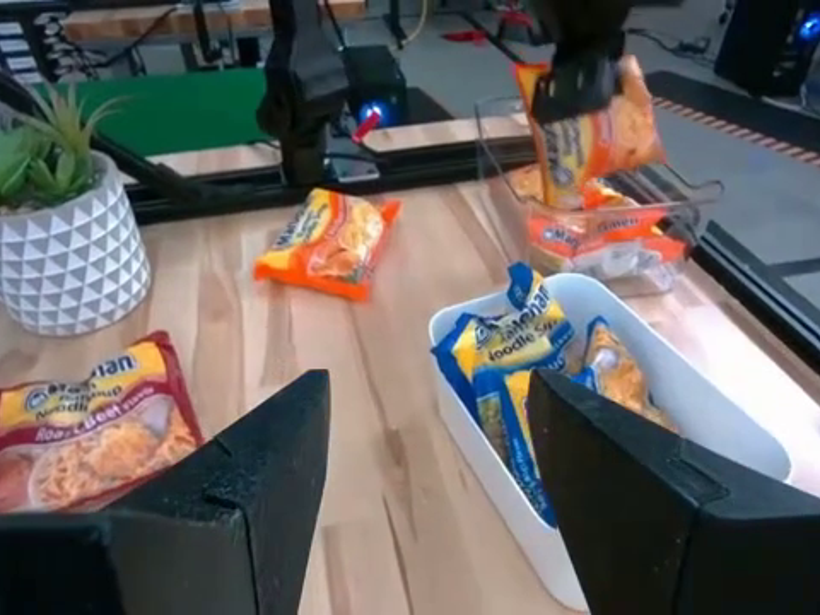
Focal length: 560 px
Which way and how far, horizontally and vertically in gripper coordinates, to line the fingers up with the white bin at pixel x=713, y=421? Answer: Right by 18.3 cm, down by 12.6 cm
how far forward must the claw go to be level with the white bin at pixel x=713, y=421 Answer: ~19.4 cm
